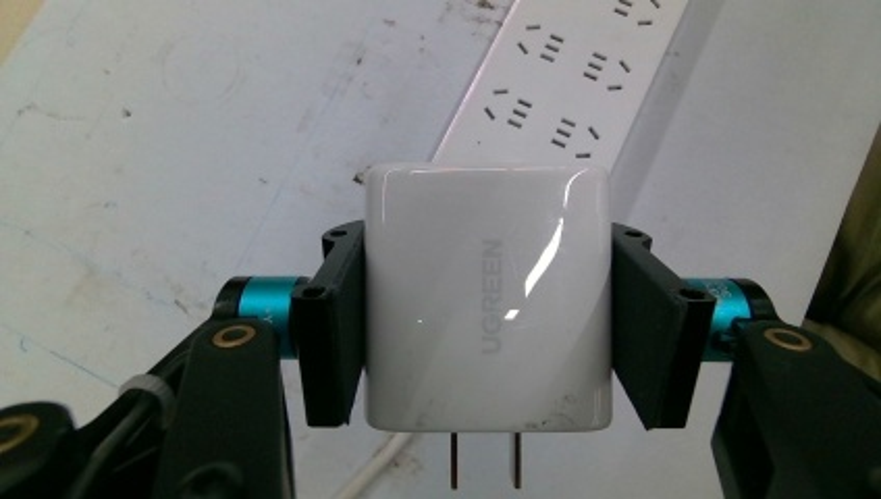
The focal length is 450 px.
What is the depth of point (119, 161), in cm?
27.6
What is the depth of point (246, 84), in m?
0.28
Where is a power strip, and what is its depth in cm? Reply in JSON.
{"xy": [557, 90], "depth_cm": 24.2}
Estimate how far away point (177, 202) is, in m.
0.27
